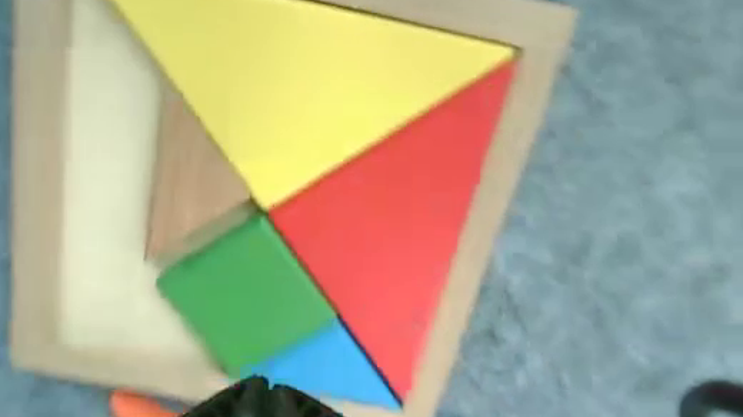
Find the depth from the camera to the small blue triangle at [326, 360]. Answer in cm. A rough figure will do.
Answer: About 18 centimeters.
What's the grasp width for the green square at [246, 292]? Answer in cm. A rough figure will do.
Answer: About 3 centimeters.
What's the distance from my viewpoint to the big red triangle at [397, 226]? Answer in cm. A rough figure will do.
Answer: About 16 centimeters.
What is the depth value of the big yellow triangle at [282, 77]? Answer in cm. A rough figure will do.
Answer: About 15 centimeters.
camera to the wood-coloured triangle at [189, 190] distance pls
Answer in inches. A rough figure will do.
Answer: About 6 inches.
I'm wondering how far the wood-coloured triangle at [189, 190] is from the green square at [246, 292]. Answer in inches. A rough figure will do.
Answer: About 1 inch.
